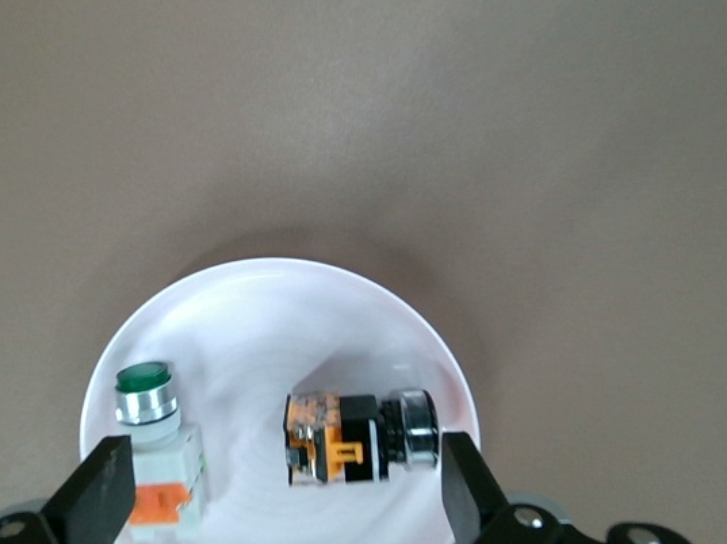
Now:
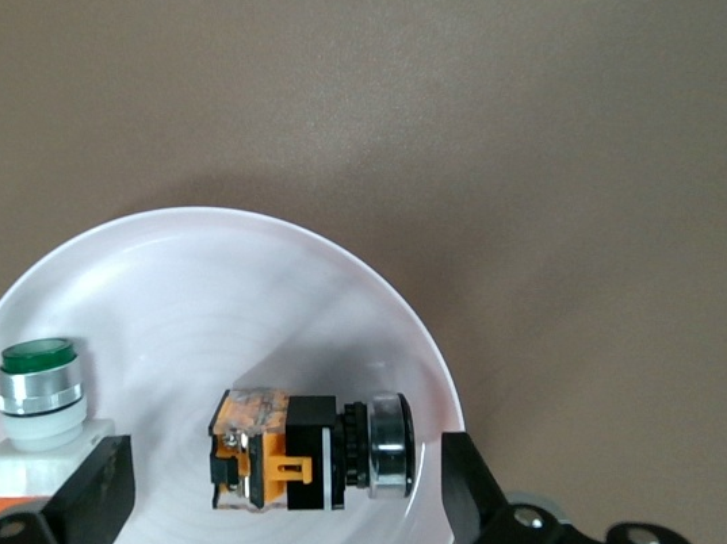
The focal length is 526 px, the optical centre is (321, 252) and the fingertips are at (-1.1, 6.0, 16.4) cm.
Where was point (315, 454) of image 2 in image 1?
[364, 440]
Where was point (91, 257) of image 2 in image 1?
[174, 301]
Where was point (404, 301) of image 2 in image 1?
[421, 318]
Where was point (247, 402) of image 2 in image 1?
[306, 404]
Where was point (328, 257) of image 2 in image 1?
[359, 287]
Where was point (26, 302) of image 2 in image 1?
[129, 337]
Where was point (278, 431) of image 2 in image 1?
[335, 424]
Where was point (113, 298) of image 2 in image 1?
[193, 329]
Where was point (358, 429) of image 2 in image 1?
[395, 419]
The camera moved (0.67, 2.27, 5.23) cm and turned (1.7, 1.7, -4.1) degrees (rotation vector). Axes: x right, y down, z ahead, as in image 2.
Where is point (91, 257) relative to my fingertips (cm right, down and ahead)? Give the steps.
Match in image 1: (174, 301)
Lens distortion: small
Without the rotation = (174, 301) rotated by (-1.7, -1.7, 4.1) degrees = (153, 306)
Shift in x = 153 - 91 = 62 px
Pixels from centre = 153 - 321 = -168 px
Depth = (focal length * move right - pixels from centre * move ahead) / shift = (526 * 0.67 - (-168) * 5.23) / 62 = (352.42 - (-878.64)) / 62 = 1231.06 / 62 = 19.9 cm
Right of the camera = (x - centre x) * depth / focal length = (91 - 321) * 19.9 / 526 = -8.7 cm
Down from the camera = (y - centre y) * depth / focal length = (257 - 252) * 19.9 / 526 = 0.2 cm
Offset = (right, down, depth) - fingertips = (-8.7, 0.2, 19.9) - (-1.1, 6.0, 16.4) = (-7.6, -5.8, 3.5) cm
Between the fingers? no
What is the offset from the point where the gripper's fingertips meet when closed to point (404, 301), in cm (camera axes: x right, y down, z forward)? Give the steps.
Match in image 1: (421, 318)
Lens distortion: small
Without the rotation = (421, 318) rotated by (-1.7, -1.7, 4.1) degrees = (400, 340)
Shift in y = 340 - 301 = 39 px
Pixels from centre = 340 - 252 = 88 px
Depth = (focal length * move down - pixels from centre * move ahead) / shift = (526 * 2.27 - 88 * 5.23) / 39 = (1194.02 - 460.24) / 39 = 733.78 / 39 = 18.8 cm
Right of the camera = (x - centre x) * depth / focal length = (404 - 321) * 18.8 / 526 = 3.0 cm
Down from the camera = (y - centre y) * depth / focal length = (301 - 252) * 18.8 / 526 = 1.8 cm
Offset = (right, down, depth) - fingertips = (3.0, 1.8, 18.8) - (-1.1, 6.0, 16.4) = (4.1, -4.2, 2.4) cm
Between the fingers? no
